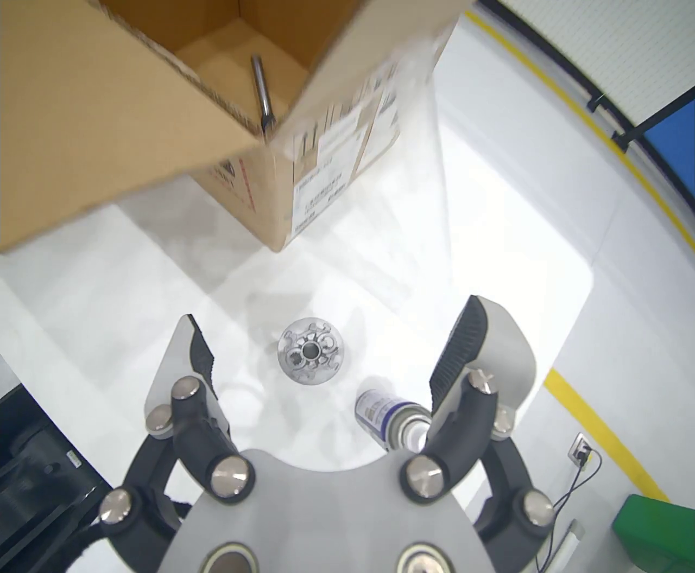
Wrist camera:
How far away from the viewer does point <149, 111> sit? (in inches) Its depth is about 4.8 in.
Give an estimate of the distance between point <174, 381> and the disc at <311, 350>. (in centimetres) Looks like 13.9 cm.
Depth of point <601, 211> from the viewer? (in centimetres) Point <601, 211> sits about 124.6 cm away.
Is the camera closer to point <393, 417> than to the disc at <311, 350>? yes
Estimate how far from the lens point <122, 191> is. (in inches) Estimated at 3.9 in.
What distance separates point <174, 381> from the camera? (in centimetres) About 8.8 cm from the camera.
